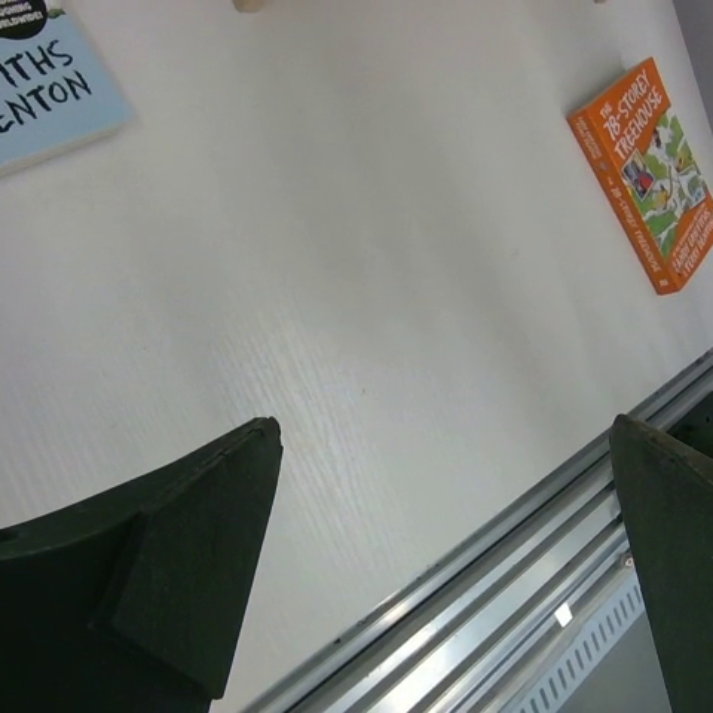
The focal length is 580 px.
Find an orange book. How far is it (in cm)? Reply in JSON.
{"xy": [629, 129], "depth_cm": 54.4}
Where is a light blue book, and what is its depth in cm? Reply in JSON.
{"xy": [37, 95], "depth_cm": 25.9}
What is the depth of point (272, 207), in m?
0.350
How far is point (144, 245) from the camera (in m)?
0.305
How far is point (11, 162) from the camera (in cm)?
25.4
